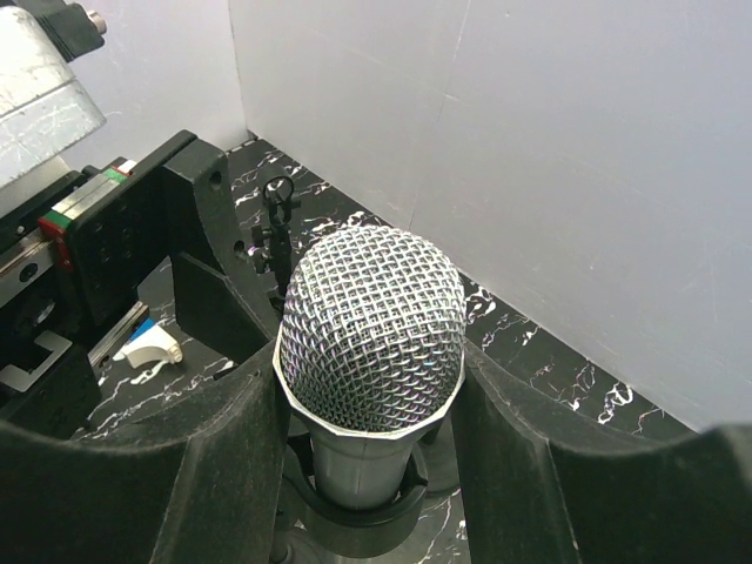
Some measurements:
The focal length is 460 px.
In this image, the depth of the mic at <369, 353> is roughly 9.3 centimeters.
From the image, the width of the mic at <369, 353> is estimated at 4.7 centimeters.
